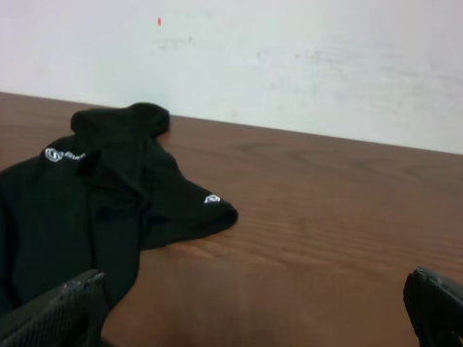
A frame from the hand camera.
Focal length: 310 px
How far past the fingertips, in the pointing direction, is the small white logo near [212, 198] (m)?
0.250 meters.
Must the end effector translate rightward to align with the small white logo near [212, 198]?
No.
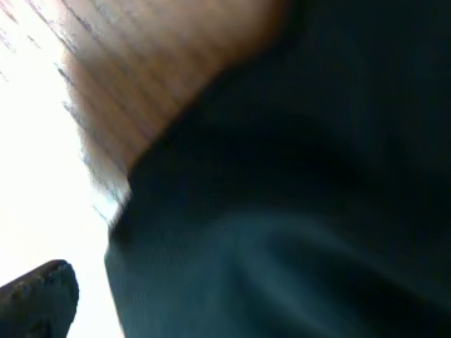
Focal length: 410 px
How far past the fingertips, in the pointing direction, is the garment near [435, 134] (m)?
0.054 meters.
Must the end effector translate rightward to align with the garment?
Yes.
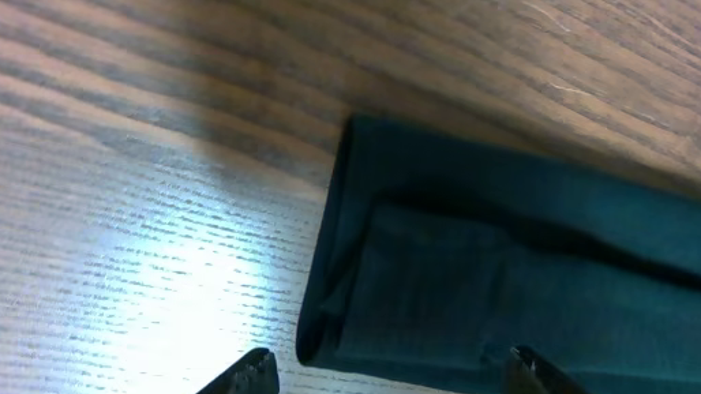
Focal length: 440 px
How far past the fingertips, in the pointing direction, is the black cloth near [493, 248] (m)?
0.080 meters.
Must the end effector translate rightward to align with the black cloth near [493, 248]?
Yes.
